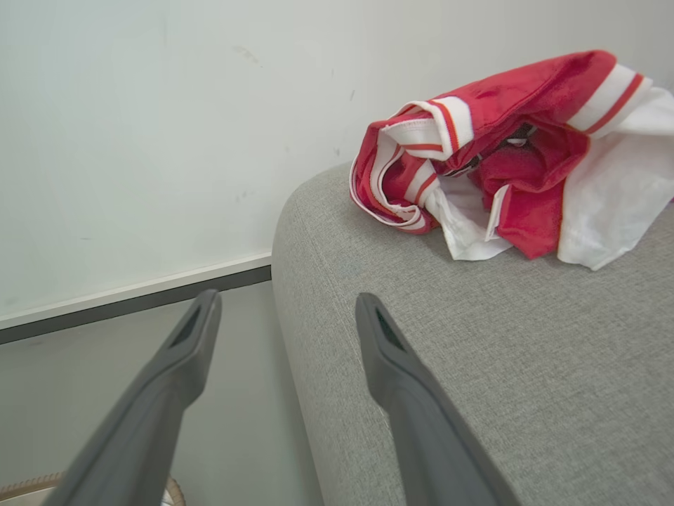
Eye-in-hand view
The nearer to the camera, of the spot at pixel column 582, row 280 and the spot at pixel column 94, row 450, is the spot at pixel column 94, row 450.
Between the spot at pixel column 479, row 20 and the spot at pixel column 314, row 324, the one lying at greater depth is the spot at pixel column 479, row 20.
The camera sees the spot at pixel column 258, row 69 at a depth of 518 mm.
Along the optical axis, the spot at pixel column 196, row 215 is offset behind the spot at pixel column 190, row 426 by 124 mm.
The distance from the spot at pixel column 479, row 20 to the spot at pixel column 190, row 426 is 780 mm.
